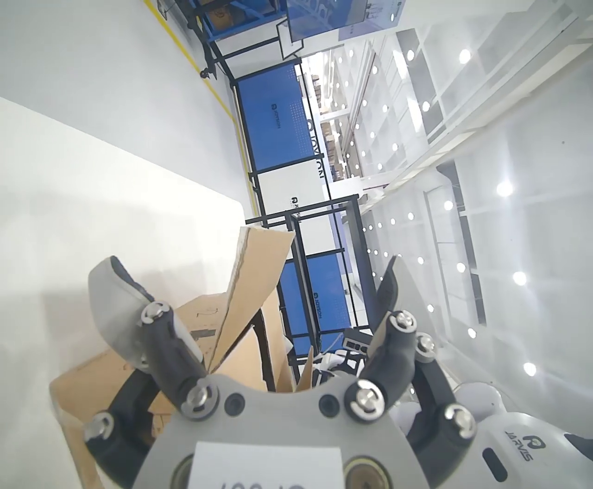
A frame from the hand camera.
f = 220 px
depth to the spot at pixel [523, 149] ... 3.14 m.
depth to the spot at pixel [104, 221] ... 0.27 m.
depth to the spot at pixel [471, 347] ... 4.29 m.
